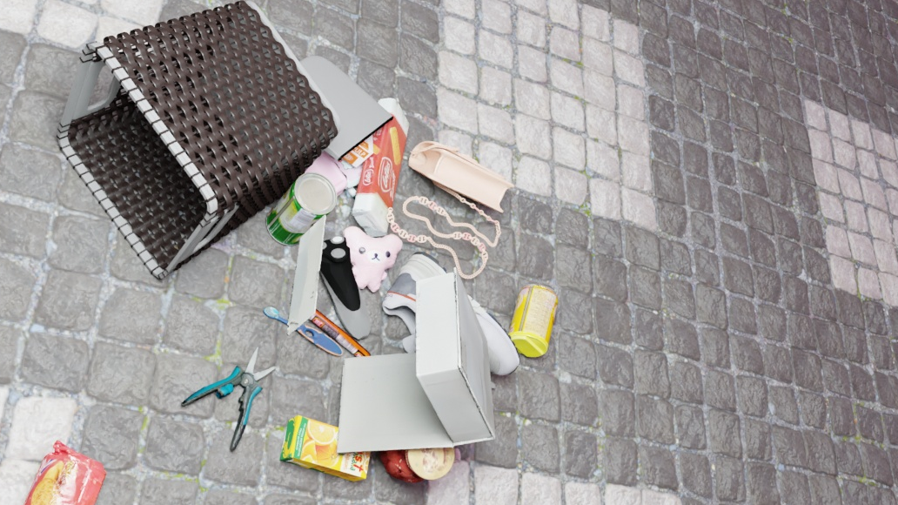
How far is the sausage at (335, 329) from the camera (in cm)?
118.3
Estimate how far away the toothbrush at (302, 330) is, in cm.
116.4
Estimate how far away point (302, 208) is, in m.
1.131
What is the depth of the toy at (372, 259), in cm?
123.1
